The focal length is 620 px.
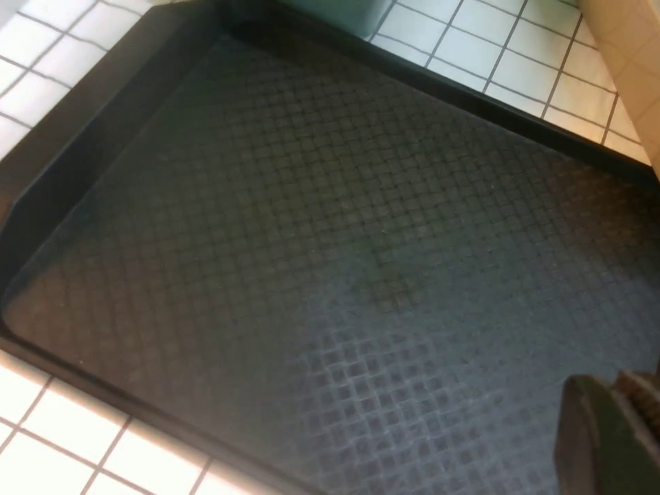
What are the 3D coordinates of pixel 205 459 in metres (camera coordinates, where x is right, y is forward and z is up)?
(-0.064, 0.330, -0.111)

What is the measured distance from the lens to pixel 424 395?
1.150 ft

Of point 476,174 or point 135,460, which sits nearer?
point 135,460

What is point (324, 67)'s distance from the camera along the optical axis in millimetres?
465

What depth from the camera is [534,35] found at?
50.3cm

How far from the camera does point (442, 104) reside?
0.457 meters

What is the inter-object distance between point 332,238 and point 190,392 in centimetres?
12.4

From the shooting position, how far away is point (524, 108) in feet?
1.520

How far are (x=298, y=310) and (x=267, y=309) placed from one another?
0.71 inches

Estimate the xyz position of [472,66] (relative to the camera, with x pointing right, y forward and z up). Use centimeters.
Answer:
(11.1, 48.1, 14.1)

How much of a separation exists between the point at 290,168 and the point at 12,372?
19.9 centimetres

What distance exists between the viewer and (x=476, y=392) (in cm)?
35.4

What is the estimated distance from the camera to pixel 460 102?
1.491 ft

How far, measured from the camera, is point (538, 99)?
469 mm

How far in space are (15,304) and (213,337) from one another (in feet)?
0.358

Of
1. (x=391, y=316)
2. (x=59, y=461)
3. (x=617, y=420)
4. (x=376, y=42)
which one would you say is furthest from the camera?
(x=376, y=42)

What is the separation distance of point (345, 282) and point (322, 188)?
0.228 ft

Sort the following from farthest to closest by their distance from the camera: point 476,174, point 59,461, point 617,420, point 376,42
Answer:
point 376,42
point 476,174
point 59,461
point 617,420

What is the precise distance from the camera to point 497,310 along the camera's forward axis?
0.379 metres

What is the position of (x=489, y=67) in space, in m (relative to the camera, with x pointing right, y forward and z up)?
(0.125, 0.482, 0.140)

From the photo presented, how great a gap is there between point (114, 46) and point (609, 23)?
0.355 m

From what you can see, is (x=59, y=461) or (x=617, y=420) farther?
(x=59, y=461)
